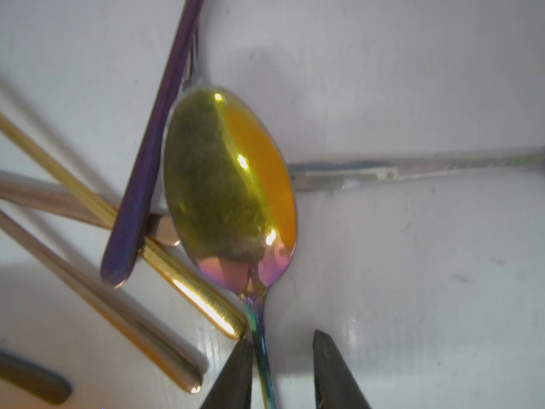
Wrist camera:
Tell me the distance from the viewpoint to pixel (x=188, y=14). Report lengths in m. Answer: 0.080
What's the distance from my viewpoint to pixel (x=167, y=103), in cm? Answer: 8.2
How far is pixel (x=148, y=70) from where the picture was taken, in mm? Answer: 85
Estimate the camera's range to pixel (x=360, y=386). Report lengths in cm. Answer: 10.0
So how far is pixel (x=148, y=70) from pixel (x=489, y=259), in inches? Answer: 5.9
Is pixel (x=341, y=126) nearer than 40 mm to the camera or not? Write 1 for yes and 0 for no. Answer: 0
